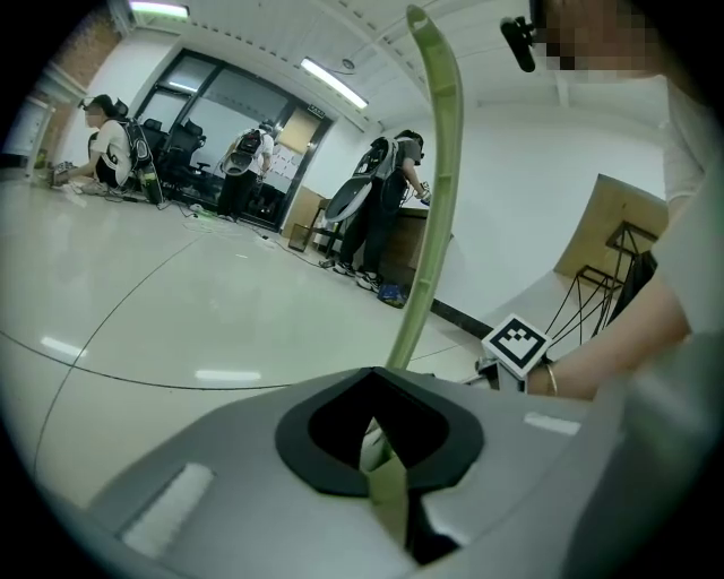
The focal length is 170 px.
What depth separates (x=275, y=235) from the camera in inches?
91.45

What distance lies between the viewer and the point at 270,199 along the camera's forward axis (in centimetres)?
265.8

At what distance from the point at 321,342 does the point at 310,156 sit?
11.901ft

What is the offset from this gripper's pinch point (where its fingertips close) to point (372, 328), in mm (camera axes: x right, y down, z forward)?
(11, 84, 449)

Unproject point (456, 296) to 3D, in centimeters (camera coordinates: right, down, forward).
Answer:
(76.5, 8.1, 136.7)

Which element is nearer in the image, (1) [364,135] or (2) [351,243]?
(2) [351,243]

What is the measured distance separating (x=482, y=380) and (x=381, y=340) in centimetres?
35.0

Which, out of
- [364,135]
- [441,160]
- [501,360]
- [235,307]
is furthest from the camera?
[364,135]

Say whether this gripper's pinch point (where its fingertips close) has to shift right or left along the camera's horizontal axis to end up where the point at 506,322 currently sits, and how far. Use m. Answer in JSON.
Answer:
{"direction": "right", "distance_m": 0.172}

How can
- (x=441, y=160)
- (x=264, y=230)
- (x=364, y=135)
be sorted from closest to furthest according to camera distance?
1. (x=441, y=160)
2. (x=264, y=230)
3. (x=364, y=135)

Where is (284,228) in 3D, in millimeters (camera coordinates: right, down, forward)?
(-1436, -1020, 2720)

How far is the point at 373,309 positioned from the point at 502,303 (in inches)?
40.83

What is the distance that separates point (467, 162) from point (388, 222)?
1.25 m

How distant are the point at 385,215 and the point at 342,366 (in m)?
1.21

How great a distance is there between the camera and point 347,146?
2.80 metres

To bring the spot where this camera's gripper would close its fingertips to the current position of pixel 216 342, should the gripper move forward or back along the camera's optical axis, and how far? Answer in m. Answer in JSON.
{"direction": "forward", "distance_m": 0.100}

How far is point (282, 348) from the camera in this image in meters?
0.28

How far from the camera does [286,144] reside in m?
2.38

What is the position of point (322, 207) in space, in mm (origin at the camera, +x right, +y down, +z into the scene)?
(-705, -1280, 2539)

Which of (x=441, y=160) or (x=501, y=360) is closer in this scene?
(x=441, y=160)

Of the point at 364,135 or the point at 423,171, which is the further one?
the point at 364,135

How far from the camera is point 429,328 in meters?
0.84

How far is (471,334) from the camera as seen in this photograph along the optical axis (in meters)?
1.18

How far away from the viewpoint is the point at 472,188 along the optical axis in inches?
54.87

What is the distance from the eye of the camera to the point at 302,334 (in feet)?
1.16

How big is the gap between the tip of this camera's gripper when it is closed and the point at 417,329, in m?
0.04

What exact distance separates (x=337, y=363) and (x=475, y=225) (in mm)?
1616
